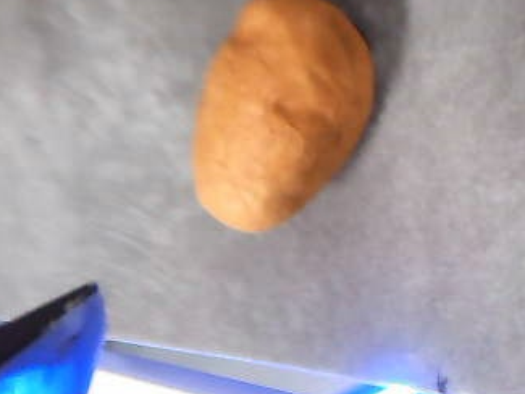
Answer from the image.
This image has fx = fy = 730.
(1) Determine whether the potato at pixel 286,100 is within 80 mm of the end-effector fingertips. Yes or no?
Solution: No.
